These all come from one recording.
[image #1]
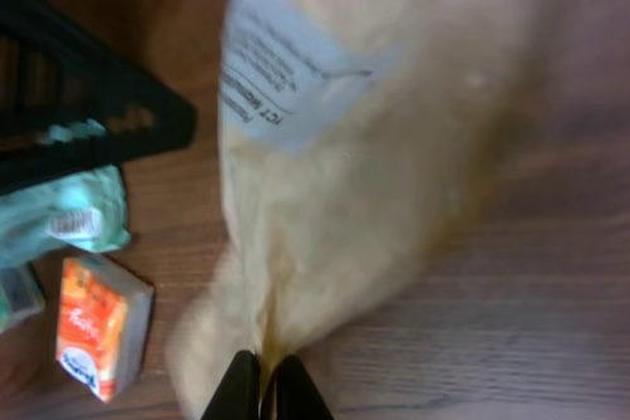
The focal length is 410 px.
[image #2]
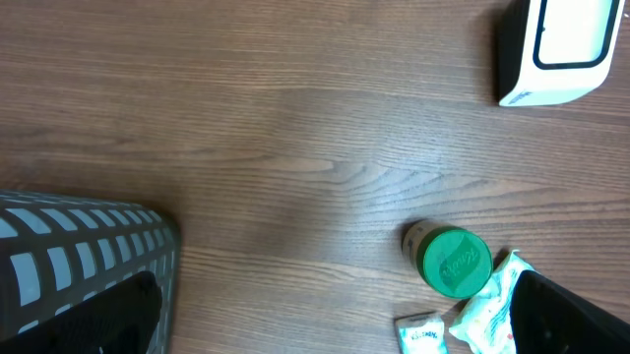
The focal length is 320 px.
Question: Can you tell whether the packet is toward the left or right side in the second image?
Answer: right

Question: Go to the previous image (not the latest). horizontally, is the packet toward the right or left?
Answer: left

